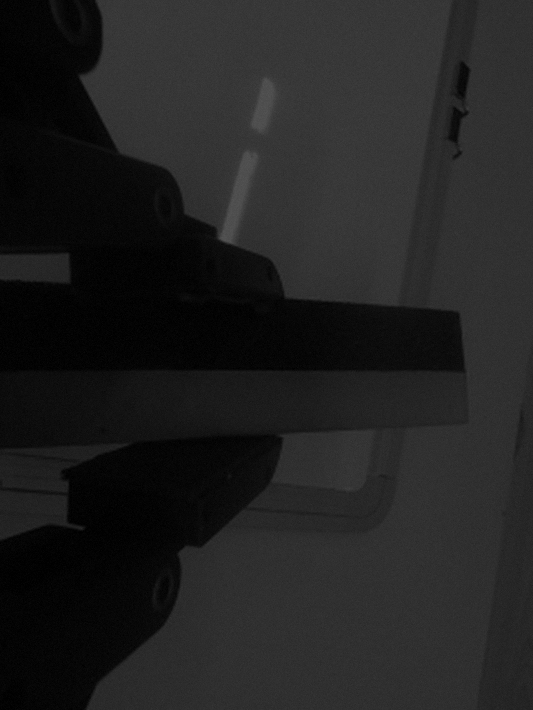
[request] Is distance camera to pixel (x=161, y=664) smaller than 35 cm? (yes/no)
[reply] Yes.
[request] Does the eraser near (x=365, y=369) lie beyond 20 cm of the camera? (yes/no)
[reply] No.
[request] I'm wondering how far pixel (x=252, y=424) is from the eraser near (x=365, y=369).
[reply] Around 3.0 cm.
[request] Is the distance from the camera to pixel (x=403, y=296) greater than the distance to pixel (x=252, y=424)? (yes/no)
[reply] Yes.
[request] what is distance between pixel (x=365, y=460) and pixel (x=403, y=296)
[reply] 7.8 cm
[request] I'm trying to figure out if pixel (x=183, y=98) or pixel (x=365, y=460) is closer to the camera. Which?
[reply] Pixel (x=183, y=98) is nearer.
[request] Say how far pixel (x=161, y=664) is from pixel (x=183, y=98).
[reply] Approximately 20.8 cm.
